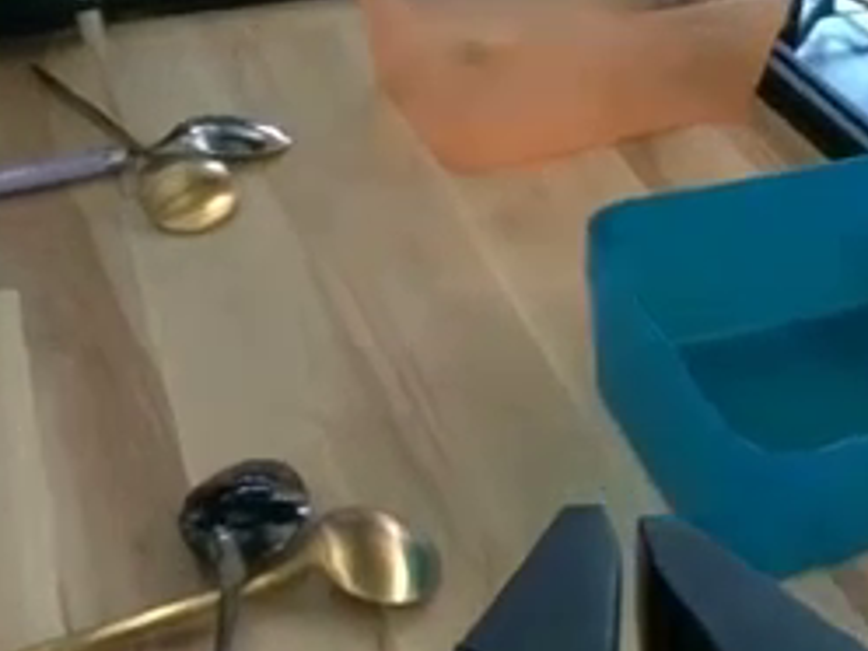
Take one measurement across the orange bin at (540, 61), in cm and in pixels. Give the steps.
True size ≈ 19.4 cm
Opposite edges: (376, 59), (785, 5)
Size in pixels = √((785 − 376)² + (59 − 5)²) = 413 px
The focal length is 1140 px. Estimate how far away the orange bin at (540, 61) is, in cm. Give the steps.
Distance from the camera = focal length × true size / size in pixels = 1140 × 19.4 / 413 = 53.5 cm
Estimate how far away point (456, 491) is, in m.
0.374
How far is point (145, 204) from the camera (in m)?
0.480
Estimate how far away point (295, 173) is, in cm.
50.7
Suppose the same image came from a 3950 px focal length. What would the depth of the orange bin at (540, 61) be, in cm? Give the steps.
Distance from the camera = focal length × true size / size in pixels = 3950 × 19.4 / 413 = 185.5 cm
